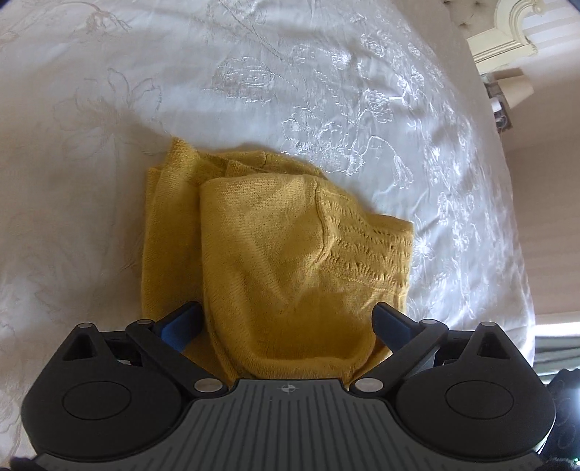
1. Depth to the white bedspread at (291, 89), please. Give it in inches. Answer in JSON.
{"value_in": 8.5}
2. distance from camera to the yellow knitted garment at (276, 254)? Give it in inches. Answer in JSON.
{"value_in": 5.9}
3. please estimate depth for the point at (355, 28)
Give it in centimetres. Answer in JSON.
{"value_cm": 32.8}
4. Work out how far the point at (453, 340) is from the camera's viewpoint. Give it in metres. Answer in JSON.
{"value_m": 0.081}
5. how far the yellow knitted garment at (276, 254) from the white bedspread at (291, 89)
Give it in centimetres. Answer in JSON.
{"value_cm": 15.4}
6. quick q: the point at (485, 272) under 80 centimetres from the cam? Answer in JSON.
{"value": true}
